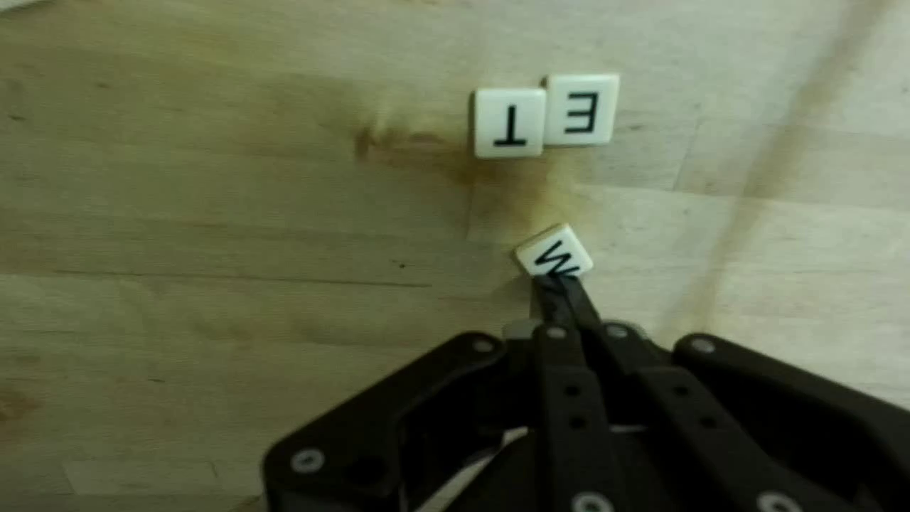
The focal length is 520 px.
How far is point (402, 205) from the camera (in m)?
0.156
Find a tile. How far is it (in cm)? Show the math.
Pixel: (510, 109)
Edges: (475, 123), (544, 123)
Apparent size = 544 - 475 = 69 px
Physical size ≈ 1.9 cm
Distance = focal length · physical size / apparent size = 520 · 1.9 / 69 = 14.3 cm
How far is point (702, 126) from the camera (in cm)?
14.9
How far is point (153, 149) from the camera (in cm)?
14.2
